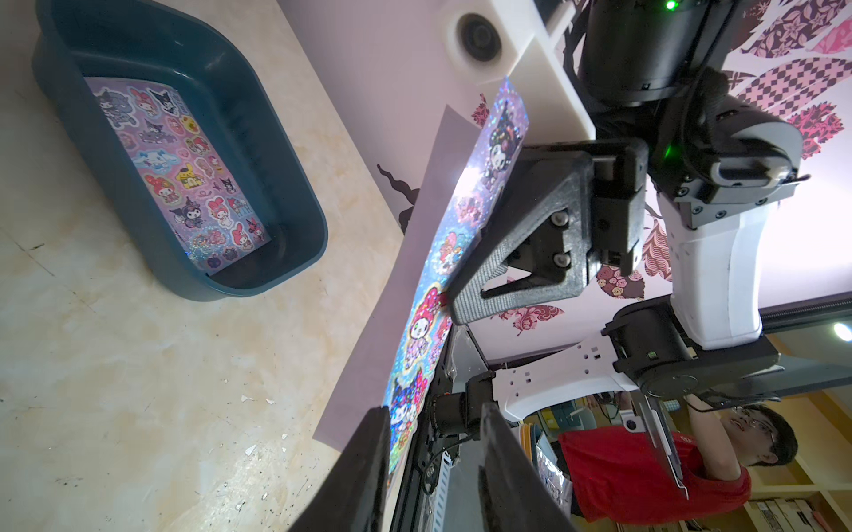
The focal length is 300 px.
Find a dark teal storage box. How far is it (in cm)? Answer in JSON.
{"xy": [134, 39], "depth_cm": 26.5}
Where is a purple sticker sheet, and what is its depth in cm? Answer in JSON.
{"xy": [208, 213], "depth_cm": 29.1}
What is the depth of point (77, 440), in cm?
18.8
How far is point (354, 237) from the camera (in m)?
0.514
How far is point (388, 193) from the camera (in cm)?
72.3
